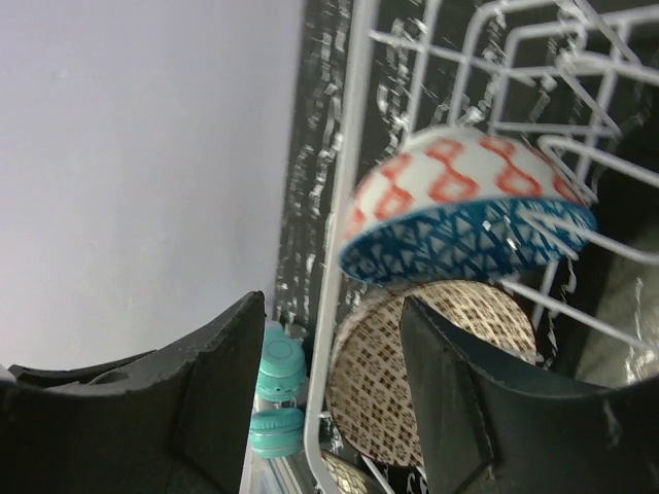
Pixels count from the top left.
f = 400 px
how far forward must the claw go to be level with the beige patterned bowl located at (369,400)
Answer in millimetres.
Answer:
About 5 millimetres.
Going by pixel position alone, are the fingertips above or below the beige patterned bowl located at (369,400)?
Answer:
Above.
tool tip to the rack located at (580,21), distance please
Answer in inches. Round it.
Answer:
About 8 inches.
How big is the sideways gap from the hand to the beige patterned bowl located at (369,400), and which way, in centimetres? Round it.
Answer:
Right: 2 centimetres.
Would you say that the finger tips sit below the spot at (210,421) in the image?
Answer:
No.
